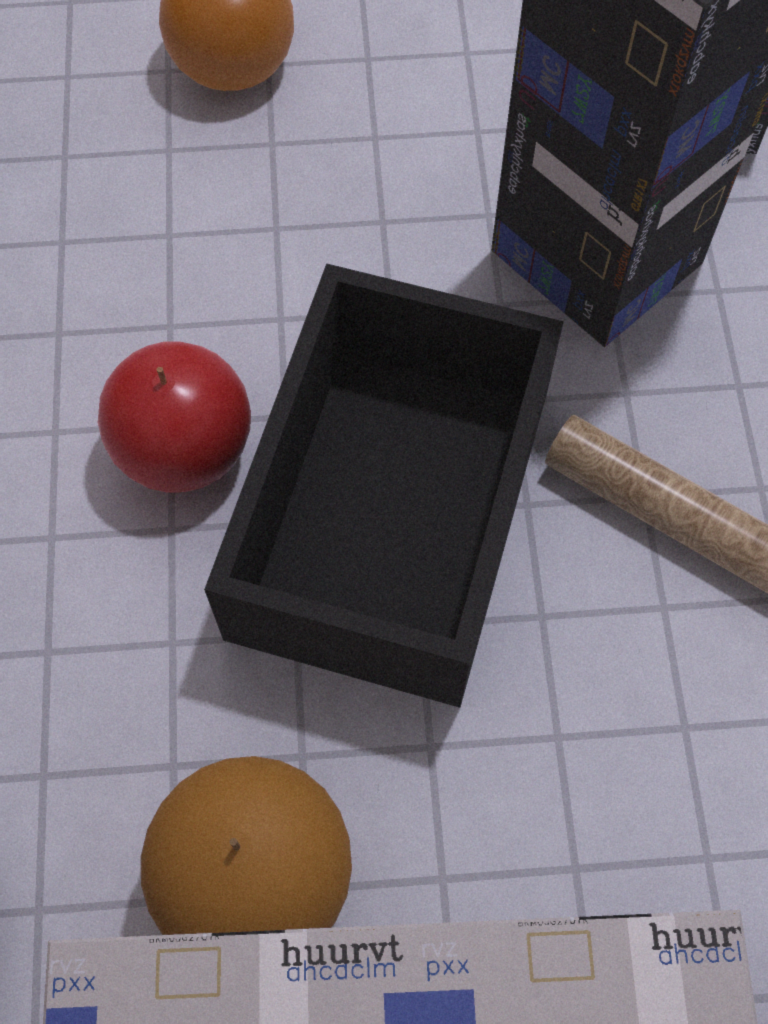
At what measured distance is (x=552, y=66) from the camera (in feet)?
1.579

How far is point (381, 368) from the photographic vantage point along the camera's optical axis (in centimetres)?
58.2

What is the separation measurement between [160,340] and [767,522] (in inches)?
11.33

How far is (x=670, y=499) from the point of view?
1.743 ft

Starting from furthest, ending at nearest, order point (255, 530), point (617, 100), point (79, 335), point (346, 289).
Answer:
point (79, 335), point (346, 289), point (255, 530), point (617, 100)

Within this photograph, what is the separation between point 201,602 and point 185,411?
0.275ft

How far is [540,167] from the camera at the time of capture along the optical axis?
0.532m

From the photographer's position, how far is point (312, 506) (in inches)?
21.81

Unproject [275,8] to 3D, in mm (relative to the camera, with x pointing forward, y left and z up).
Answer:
(611, 52, 243)

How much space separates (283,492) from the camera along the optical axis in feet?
1.761

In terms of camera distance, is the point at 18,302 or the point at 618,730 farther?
the point at 18,302

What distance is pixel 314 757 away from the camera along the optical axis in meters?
0.512

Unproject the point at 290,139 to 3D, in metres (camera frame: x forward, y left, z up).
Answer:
(0.640, 0.047, 0.188)

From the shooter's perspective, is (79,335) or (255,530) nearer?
(255,530)

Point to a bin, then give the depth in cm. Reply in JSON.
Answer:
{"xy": [385, 484], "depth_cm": 55.8}

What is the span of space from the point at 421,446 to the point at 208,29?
0.746ft

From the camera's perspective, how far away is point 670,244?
550 millimetres

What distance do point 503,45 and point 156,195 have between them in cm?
20.0
